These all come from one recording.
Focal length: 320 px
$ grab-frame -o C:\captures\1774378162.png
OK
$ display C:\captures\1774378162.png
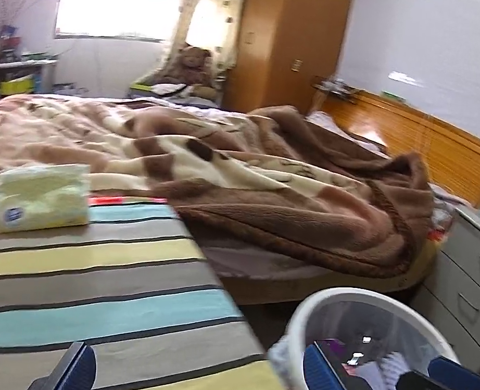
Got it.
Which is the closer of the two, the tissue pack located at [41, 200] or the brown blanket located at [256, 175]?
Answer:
The tissue pack
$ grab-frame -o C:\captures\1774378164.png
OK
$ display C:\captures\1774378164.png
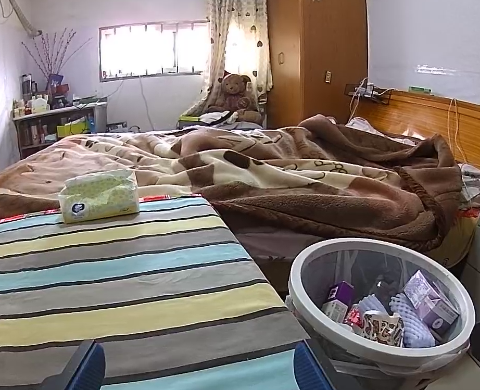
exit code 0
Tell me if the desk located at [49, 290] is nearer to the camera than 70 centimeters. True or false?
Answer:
True
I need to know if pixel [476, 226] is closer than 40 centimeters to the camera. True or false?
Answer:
False
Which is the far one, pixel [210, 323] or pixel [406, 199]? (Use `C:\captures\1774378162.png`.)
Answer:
Pixel [406, 199]
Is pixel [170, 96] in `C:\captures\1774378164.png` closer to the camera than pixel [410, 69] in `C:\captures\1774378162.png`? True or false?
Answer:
False
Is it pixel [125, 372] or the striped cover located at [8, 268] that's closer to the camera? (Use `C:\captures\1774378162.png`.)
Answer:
Pixel [125, 372]
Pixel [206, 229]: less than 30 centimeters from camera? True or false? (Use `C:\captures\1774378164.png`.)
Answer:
False
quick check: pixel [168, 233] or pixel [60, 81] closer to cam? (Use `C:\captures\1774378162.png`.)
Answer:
Pixel [168, 233]
